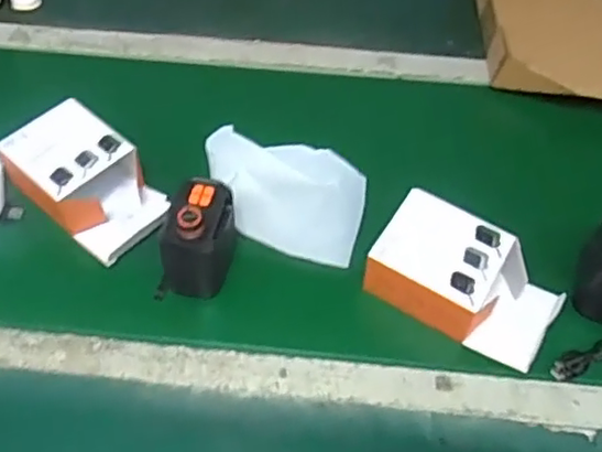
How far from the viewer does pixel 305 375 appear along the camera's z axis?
61.5 cm

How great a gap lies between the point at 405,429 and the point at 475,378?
85 millimetres

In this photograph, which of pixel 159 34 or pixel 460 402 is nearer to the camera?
pixel 460 402

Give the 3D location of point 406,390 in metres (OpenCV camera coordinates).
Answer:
(0.095, 0.148, 0.614)

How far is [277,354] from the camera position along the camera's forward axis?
0.628 meters

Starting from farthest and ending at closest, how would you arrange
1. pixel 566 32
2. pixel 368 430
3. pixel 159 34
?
1. pixel 566 32
2. pixel 159 34
3. pixel 368 430

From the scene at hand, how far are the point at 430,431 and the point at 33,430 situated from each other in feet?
1.107

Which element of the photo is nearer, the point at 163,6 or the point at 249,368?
the point at 249,368

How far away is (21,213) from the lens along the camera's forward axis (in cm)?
71.0

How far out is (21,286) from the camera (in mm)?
697

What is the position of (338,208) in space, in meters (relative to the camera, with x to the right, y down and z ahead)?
(0.039, -0.018, 0.697)

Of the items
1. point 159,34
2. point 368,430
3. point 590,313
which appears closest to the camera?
point 368,430

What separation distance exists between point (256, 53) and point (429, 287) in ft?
1.404

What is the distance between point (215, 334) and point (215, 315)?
19 millimetres

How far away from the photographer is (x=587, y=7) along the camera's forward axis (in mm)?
977

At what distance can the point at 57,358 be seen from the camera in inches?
24.13

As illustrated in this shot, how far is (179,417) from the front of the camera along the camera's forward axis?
1.907ft

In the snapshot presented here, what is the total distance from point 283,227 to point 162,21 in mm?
391

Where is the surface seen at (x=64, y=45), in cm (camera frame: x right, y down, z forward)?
(-30.8, -23.4, 85.6)

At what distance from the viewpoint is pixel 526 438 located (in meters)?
0.589

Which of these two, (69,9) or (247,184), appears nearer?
(247,184)

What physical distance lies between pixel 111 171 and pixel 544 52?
69.0 cm

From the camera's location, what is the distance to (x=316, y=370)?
61.7 cm
